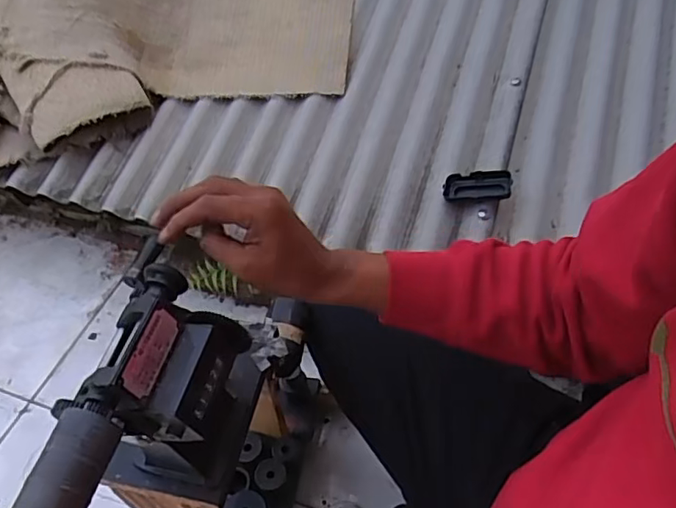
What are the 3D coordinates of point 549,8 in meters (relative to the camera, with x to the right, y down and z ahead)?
(0.446, -0.516, 1.202)

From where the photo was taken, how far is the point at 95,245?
1265 millimetres

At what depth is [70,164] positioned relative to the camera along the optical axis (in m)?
1.113

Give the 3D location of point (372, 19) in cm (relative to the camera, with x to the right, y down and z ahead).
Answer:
(7.7, -51.7, 125.3)

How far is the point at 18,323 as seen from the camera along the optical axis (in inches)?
44.43

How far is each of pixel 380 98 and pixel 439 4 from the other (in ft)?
0.947

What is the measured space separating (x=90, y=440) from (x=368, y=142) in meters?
0.835

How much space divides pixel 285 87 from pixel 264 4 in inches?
9.43

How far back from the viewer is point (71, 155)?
1.119 meters

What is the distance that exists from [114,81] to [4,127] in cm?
25.7

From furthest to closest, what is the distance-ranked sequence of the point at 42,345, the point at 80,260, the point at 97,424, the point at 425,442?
the point at 80,260 > the point at 42,345 > the point at 425,442 > the point at 97,424

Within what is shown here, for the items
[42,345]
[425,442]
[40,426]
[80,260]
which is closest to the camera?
[425,442]

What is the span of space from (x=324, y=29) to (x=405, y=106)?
0.876ft

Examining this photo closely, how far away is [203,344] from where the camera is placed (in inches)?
17.75

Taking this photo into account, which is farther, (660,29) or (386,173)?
(660,29)

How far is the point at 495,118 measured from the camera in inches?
41.50

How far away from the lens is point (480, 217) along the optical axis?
944 mm

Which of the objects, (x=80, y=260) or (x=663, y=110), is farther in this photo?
(x=80, y=260)

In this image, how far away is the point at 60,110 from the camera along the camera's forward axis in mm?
1101

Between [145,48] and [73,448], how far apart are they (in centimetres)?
105.0

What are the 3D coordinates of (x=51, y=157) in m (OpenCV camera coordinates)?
(-0.582, -0.195, 1.136)

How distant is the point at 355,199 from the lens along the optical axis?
1.013 m
